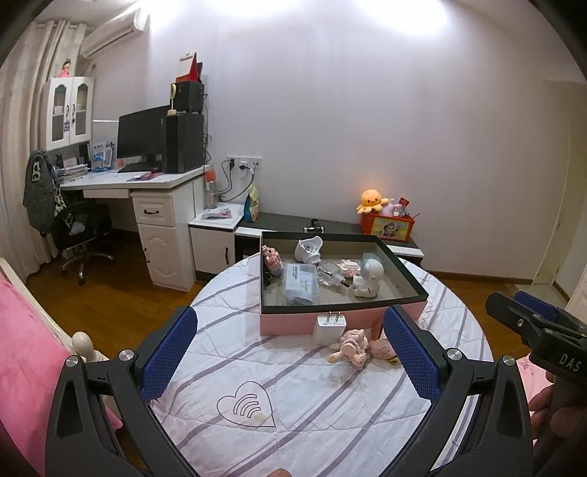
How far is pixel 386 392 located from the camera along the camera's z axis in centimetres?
22.3

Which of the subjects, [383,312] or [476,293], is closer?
[383,312]

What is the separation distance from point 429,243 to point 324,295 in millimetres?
1592

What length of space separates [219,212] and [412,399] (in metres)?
1.39

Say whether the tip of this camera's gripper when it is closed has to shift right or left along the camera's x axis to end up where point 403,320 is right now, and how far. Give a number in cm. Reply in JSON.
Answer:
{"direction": "right", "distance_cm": 5.3}

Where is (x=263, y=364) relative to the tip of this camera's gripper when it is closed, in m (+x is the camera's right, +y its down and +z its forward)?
(-0.032, 0.125, 0.129)

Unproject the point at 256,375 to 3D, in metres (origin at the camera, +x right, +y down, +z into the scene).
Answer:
(-0.038, 0.167, 0.243)

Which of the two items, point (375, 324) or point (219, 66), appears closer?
point (375, 324)

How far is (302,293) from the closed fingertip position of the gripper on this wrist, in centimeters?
23.1

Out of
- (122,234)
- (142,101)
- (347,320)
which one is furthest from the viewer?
(122,234)

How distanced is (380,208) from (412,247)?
0.33m

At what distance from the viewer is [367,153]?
1.35m

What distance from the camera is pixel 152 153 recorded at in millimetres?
1312

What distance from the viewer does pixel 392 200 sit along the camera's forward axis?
1330 mm

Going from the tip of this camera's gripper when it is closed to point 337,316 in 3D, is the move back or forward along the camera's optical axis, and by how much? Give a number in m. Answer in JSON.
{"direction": "forward", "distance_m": 0.163}

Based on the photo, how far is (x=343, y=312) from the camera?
0.30 metres

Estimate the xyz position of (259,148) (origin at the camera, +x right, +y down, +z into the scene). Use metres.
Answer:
(-0.186, -0.619, 1.410)

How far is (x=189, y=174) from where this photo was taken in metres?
1.19

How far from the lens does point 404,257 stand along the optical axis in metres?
1.24

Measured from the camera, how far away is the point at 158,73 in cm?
117.6

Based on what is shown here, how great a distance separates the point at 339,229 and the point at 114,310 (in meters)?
1.57

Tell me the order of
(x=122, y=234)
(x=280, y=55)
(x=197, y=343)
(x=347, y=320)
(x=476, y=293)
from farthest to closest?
(x=122, y=234) → (x=476, y=293) → (x=280, y=55) → (x=347, y=320) → (x=197, y=343)

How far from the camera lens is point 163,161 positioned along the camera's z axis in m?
1.16

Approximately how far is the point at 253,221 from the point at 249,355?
121.1 centimetres

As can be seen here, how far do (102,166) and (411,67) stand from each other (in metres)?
2.63

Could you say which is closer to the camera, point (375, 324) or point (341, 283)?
point (375, 324)

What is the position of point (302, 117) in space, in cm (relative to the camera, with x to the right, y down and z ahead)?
(9.3, -78.9, 129.8)
